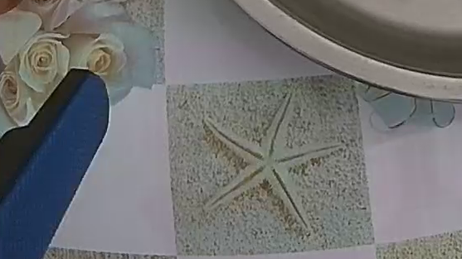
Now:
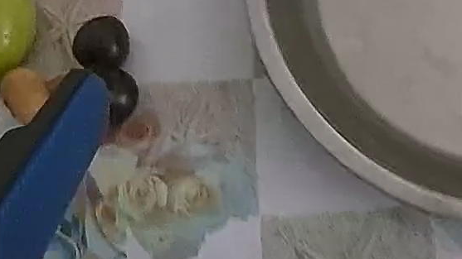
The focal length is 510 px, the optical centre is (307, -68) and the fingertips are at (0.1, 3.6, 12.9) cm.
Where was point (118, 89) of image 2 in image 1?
out of view
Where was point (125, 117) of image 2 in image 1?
out of view
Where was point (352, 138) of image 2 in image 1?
out of view
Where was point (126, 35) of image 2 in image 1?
out of view
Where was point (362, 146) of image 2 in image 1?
[286, 7]
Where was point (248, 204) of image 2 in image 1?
[153, 71]
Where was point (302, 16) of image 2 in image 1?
out of view
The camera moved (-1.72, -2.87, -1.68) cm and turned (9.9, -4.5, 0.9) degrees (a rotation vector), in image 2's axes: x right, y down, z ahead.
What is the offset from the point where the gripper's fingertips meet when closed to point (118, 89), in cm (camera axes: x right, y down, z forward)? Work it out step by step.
Same point in image 1: out of view, so can't triangulate
Depth ≈ 19.5 cm
Right of the camera ≈ -7.9 cm
Down from the camera ≈ 6.5 cm
Offset = (right, down, depth) - fingertips = (-7.9, 6.5, 19.5) - (0.1, 3.6, 12.9) = (-8.0, 2.9, 6.6) cm
Between the fingers? no
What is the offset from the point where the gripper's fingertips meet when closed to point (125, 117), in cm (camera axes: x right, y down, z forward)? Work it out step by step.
Same point in image 1: out of view, so can't triangulate
Depth ≈ 19.7 cm
Right of the camera ≈ -7.7 cm
Down from the camera ≈ 7.9 cm
Offset = (right, down, depth) - fingertips = (-7.7, 7.9, 19.7) - (0.1, 3.6, 12.9) = (-7.8, 4.3, 6.8) cm
Between the fingers? no
